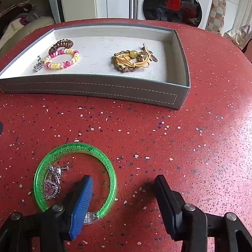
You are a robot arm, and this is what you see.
distance camera the small silver trinket at x=53, y=182
A rough figure will do. 11 cm.
camera distance: the point at x=68, y=108 less than the point at x=210, y=196? (Y/N) N.
The point at x=97, y=215: more than 20 cm from the lens or not? (Y/N) N.
Depth estimate for the point at x=89, y=143, please. A rough figure will do. 14 cm.
Checking: how far is the point at x=6, y=185 from my camera right now? A rough figure will do. 11 cm.
Looking at this photo, what's the depth of the point at x=137, y=195? A rough figure will do. 12 cm.
